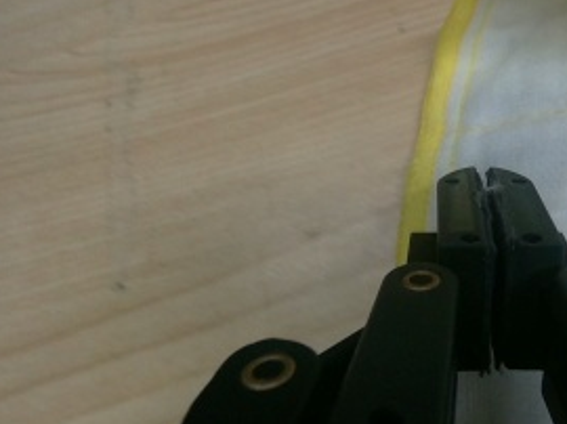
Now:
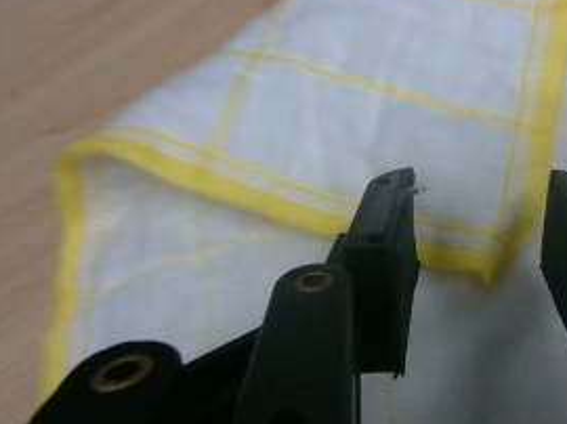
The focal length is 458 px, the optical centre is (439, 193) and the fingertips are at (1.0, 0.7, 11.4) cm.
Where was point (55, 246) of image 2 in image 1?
[429, 75]
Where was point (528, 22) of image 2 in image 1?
out of view
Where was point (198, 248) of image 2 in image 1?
out of view
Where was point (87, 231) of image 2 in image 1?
[458, 69]
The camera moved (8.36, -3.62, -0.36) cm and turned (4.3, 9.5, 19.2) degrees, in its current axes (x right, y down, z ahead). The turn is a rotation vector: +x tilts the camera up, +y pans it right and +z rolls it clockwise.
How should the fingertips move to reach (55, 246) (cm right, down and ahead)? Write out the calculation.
Match in image 1: (429, 75)
Lens distortion: small
Without the rotation = (429, 75) rotated by (-4.3, -9.5, -19.2) degrees = (321, 131)
Disparity in x = 321 - 55 = 266 px
Pixels from centre = 321 - 439 = -118 px
Depth = (focal length · move right - pixels from centre · move ahead) / disparity = (458 · 8.36 - (-118) · (-0.36)) / 266 = (3828.88 - 42.48) / 266 = 3786.4 / 266 = 14.2 cm
Right of the camera ≈ -12.1 cm
Down from the camera ≈ 1.7 cm
Offset = (right, down, depth) - fingertips = (-12.1, 1.7, 14.2) - (1.0, 0.7, 11.4) = (-13.1, 1.0, 2.8) cm
If I closed now, would that point be between the fingertips? no
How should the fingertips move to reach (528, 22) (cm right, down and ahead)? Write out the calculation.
Match in image 1: out of view, so can't triangulate
Estimated depth ≈ 15.3 cm
Right of the camera = (x - centre x) · depth / focal length = (528 - 439) · 15.3 / 458 = 3.0 cm
Down from the camera = (y - centre y) · depth / focal length = (22 - 193) · 15.3 / 458 = -5.7 cm
Offset = (right, down, depth) - fingertips = (3.0, -5.7, 15.3) - (1.0, 0.7, 11.4) = (2.0, -6.4, 3.9) cm
If I closed now, would that point be between the fingertips? no
